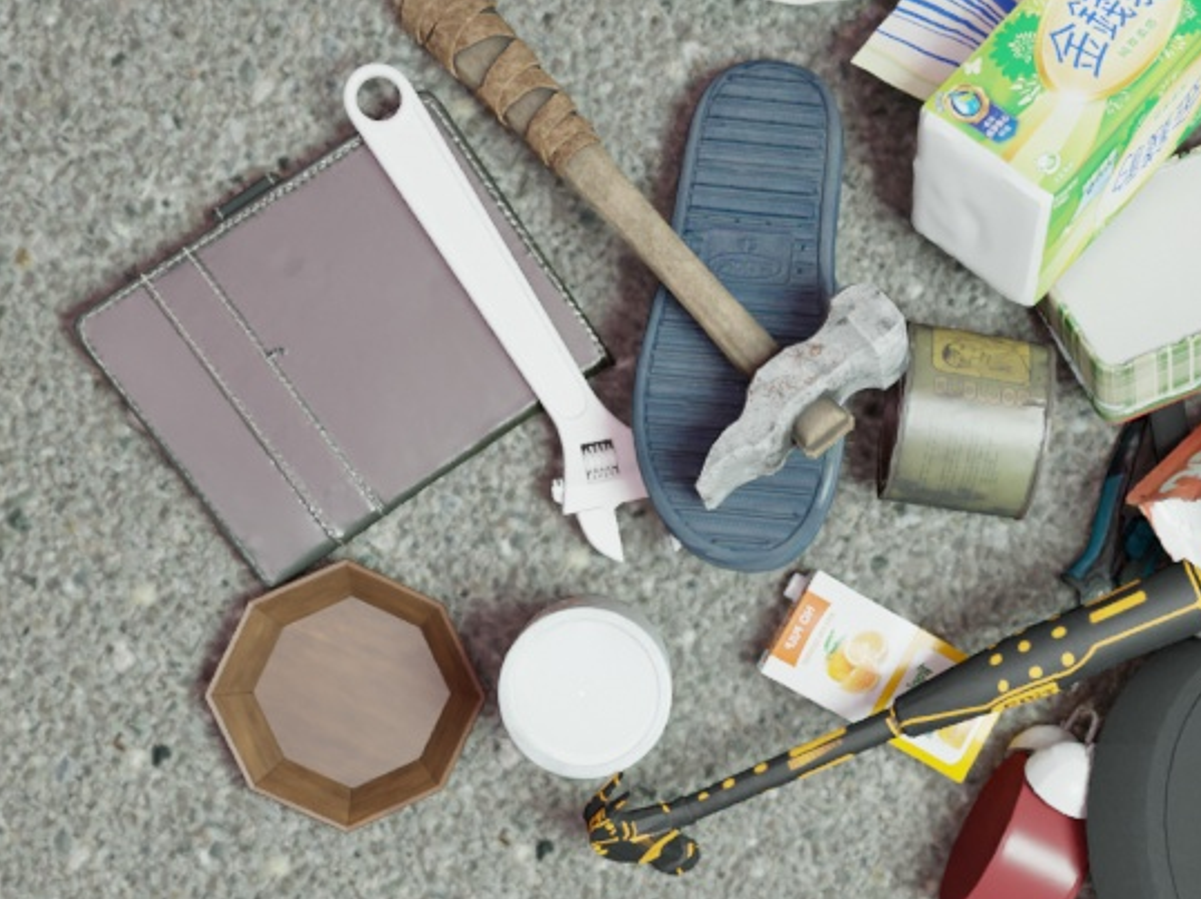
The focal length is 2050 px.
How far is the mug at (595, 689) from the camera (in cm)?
99.2
